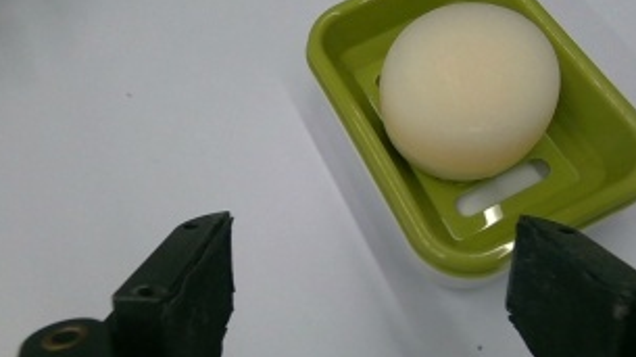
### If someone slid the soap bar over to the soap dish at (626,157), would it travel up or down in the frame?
down

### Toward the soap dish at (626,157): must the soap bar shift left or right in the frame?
right

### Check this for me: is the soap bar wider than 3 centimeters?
Yes

